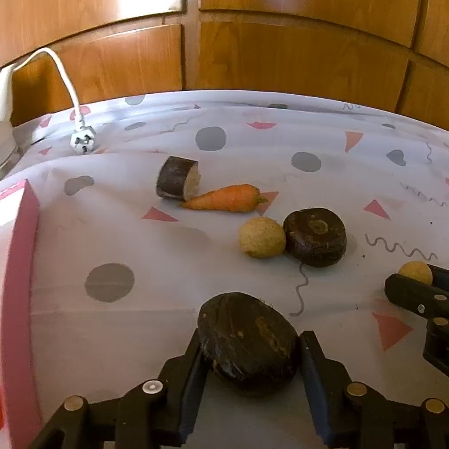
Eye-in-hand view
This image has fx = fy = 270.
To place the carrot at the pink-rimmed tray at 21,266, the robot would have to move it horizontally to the left in the image.
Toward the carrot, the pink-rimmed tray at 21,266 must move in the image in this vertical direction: up.
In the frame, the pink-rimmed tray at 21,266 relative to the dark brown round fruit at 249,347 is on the left.
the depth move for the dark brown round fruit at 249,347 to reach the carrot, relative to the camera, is farther
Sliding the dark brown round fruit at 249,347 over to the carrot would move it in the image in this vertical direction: up.
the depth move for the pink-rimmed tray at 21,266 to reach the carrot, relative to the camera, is farther
